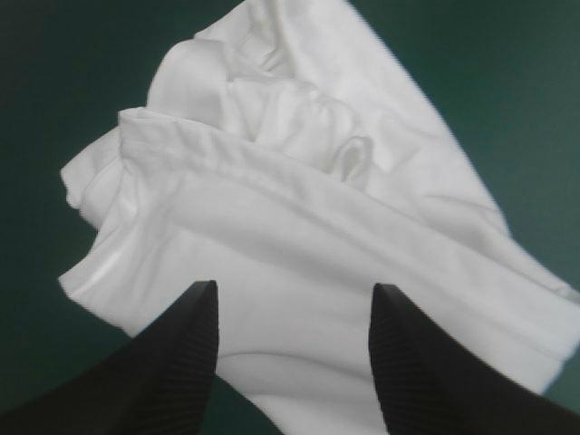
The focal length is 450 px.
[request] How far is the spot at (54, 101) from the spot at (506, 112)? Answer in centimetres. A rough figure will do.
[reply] 30
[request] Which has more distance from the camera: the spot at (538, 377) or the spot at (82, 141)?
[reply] spot at (82, 141)
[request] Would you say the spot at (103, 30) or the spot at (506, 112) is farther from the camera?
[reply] spot at (103, 30)
